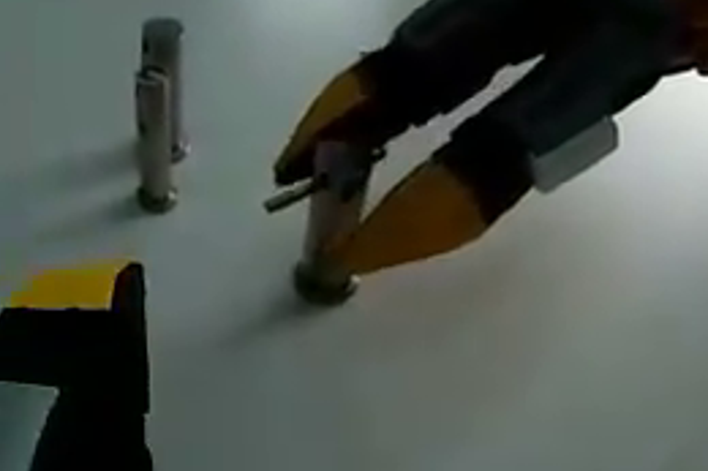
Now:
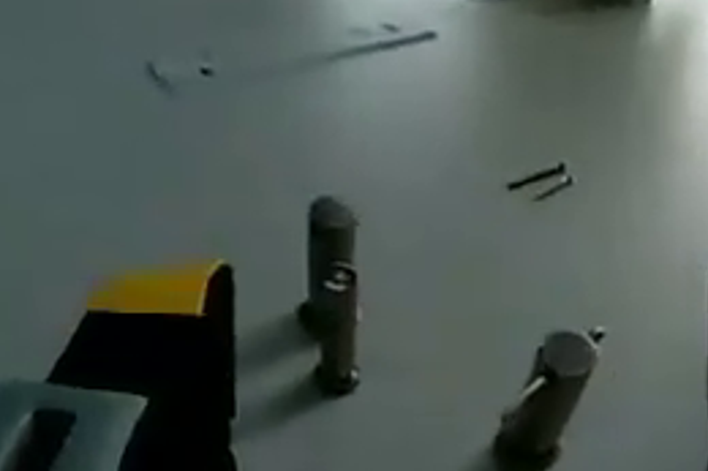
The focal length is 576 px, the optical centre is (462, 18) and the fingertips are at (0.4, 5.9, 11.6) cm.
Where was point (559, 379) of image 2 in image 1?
[331, 184]
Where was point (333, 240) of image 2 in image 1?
[157, 51]
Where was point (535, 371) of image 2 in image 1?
[311, 182]
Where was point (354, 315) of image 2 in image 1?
[170, 133]
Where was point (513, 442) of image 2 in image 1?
[308, 271]
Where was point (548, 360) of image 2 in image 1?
[320, 166]
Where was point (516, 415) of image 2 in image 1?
[308, 241]
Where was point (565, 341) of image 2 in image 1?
[344, 149]
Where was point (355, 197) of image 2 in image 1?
[212, 53]
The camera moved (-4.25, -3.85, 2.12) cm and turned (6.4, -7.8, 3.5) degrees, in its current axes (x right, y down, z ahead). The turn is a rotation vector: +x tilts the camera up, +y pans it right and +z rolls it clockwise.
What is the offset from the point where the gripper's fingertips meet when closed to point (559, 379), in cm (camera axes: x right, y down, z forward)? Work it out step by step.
In image 1: (331, 184)
Lens distortion: too large to triangulate
Estimated depth ≈ 15.0 cm
Right of the camera ≈ 3.0 cm
Down from the camera ≈ 11.1 cm
Offset = (right, down, depth) - fingertips = (3.0, 11.1, 15.0) - (0.4, 5.9, 11.6) = (2.6, 5.2, 3.4) cm
If I closed now, would that point be between the fingertips? no
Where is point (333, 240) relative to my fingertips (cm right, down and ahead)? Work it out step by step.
In image 1: (157, 51)
Lens distortion: too large to triangulate
Estimated depth ≈ 20.6 cm
Right of the camera ≈ -5.0 cm
Down from the camera ≈ 8.6 cm
Offset = (right, down, depth) - fingertips = (-5.0, 8.6, 20.6) - (0.4, 5.9, 11.6) = (-5.4, 2.7, 9.0) cm
If I closed now, would that point be between the fingertips? no
